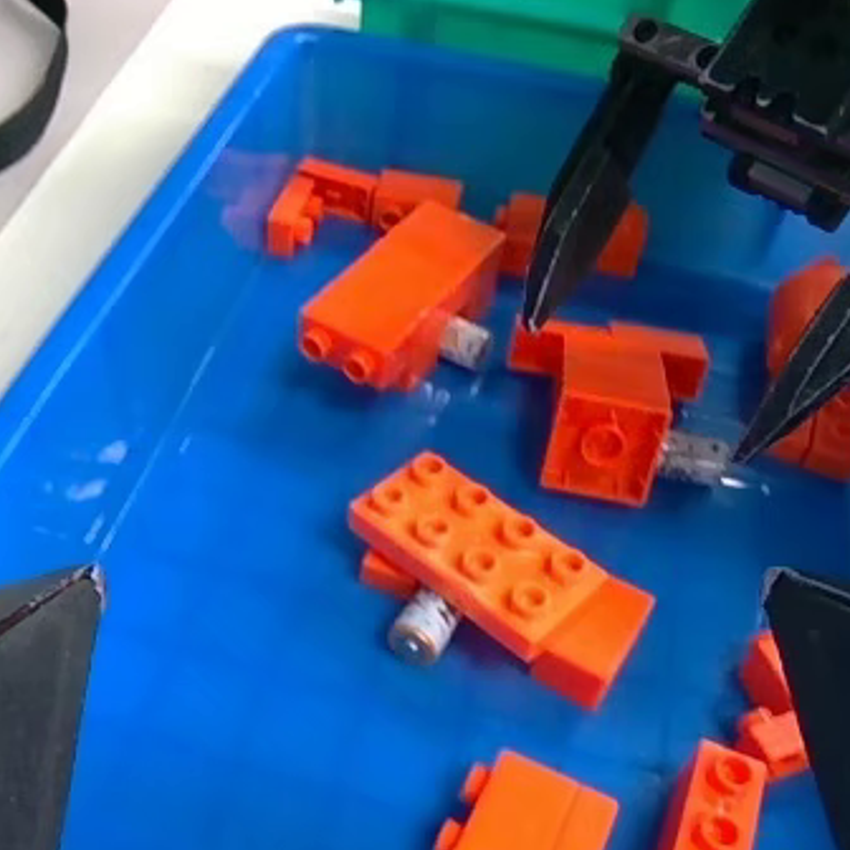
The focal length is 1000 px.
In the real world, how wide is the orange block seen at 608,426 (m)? 0.029 m
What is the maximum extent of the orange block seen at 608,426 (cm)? 4.2 cm
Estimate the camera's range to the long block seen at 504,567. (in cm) 24.0 cm
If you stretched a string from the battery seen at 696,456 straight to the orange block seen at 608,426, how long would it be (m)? 0.034 m
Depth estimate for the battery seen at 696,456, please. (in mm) 281 mm
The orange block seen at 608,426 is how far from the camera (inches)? 10.5 in
